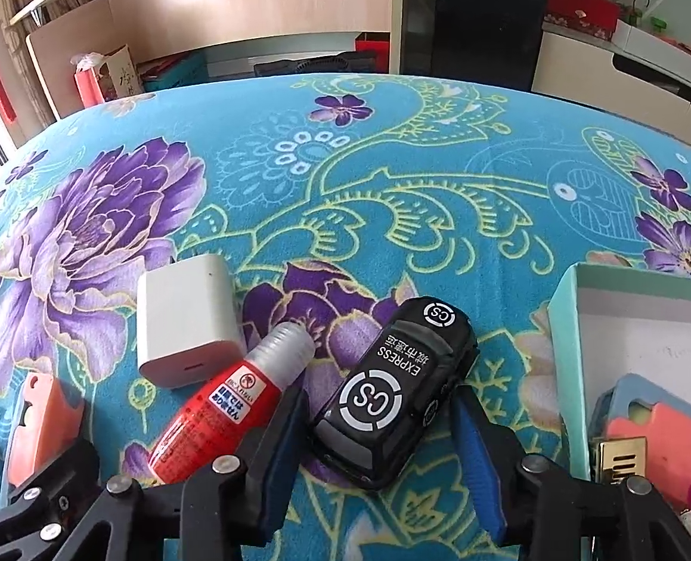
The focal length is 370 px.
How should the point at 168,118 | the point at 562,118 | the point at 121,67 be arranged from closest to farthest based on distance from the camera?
the point at 562,118 → the point at 168,118 → the point at 121,67

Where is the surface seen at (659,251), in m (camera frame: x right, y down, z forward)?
(0.183, -0.020, 0.155)

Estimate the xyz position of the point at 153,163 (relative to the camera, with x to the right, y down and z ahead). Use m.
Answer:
(-0.141, -0.087, 0.232)

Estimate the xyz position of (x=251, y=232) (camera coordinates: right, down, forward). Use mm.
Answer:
(-47, -24, 178)

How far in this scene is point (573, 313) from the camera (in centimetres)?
10.8

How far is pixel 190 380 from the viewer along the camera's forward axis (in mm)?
132

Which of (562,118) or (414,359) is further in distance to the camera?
(562,118)

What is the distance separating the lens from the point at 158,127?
0.872ft

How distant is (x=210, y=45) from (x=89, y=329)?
4.809 feet

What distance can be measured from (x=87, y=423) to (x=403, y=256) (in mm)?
163

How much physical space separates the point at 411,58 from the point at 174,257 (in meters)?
1.337

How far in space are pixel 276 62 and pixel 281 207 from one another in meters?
1.208

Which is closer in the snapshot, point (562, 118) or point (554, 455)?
point (554, 455)

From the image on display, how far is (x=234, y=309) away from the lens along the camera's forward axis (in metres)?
0.136

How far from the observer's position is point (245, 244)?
0.173 metres

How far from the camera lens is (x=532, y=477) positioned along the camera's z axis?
0.208 feet

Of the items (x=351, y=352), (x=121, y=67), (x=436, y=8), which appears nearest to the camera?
(x=351, y=352)

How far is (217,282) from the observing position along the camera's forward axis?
5.32 inches

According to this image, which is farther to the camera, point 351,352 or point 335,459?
point 351,352

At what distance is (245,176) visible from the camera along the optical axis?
8.10 inches

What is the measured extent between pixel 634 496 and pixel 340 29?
1.407 m

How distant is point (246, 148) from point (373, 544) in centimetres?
22.5

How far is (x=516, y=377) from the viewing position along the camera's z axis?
12.6cm
